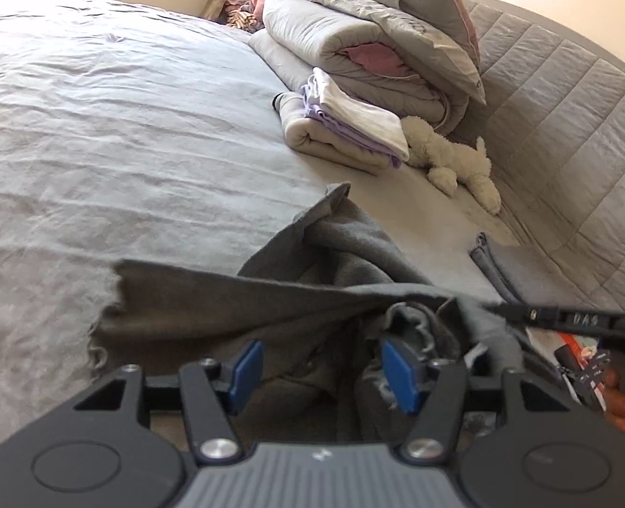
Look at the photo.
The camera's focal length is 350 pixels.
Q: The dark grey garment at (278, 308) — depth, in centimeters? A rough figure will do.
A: 20 centimeters.
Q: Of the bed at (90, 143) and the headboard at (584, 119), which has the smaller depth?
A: The bed.
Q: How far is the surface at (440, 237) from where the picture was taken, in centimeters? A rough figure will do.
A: 57 centimeters.
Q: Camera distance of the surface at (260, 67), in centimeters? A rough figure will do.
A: 90 centimeters.
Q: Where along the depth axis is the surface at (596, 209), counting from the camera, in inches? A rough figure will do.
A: 27 inches.
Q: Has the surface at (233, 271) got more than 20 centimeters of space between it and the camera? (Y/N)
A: Y.
